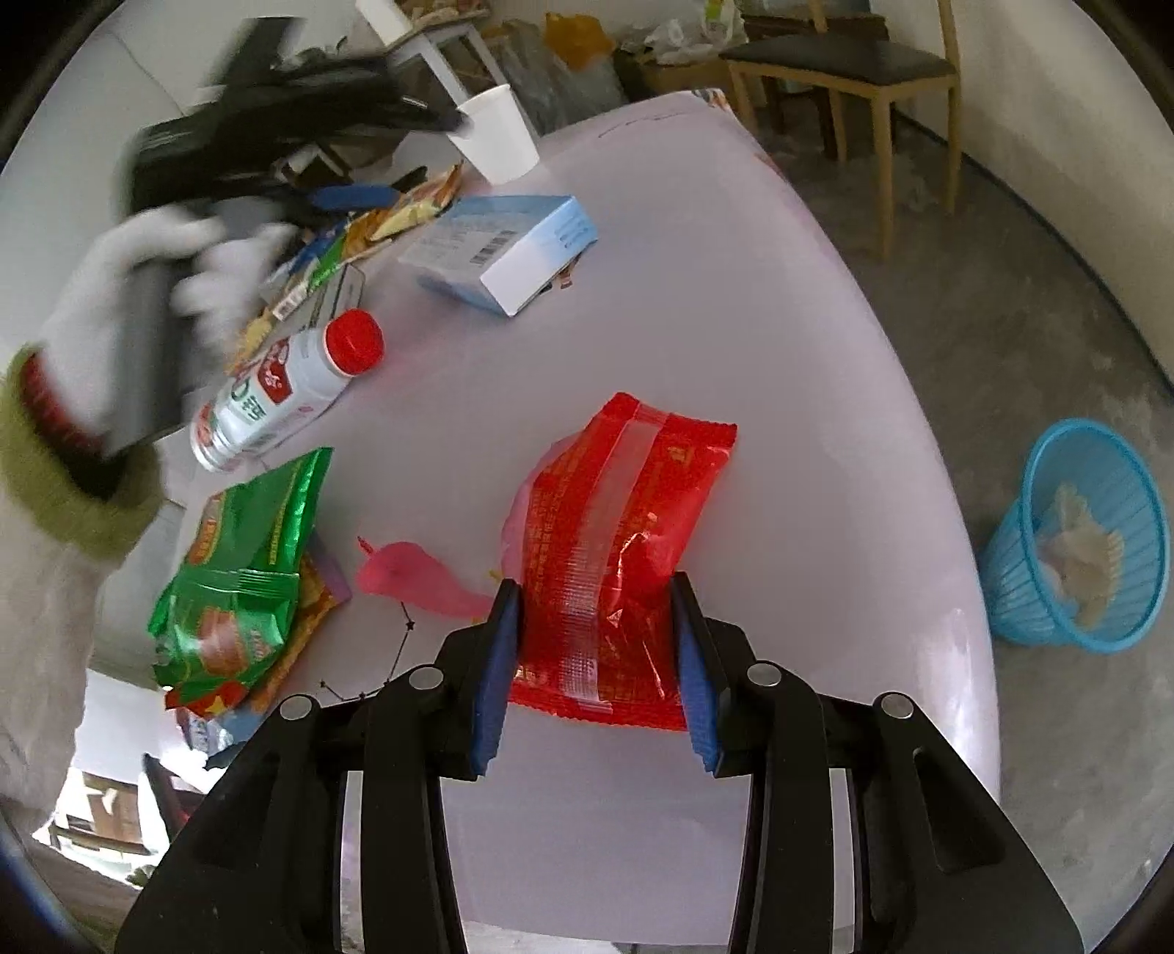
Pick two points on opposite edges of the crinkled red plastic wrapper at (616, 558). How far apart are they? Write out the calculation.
Physical size ≈ 4.1 cm
Edge pixels: (523, 542), (674, 568)
Size in pixels = √((674 − 523)² + (568 − 542)²) = 153 px
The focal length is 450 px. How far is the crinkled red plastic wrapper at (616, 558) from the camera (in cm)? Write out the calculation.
Depth = focal length × physical size / size in pixels = 450 × 4.1 / 153 = 12.1 cm
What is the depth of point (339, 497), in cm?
21.3
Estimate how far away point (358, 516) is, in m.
0.198
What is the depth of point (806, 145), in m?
0.909
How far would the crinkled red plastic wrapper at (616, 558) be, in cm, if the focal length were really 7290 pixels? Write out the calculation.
Depth = focal length × physical size / size in pixels = 7290 × 4.1 / 153 = 195.4 cm
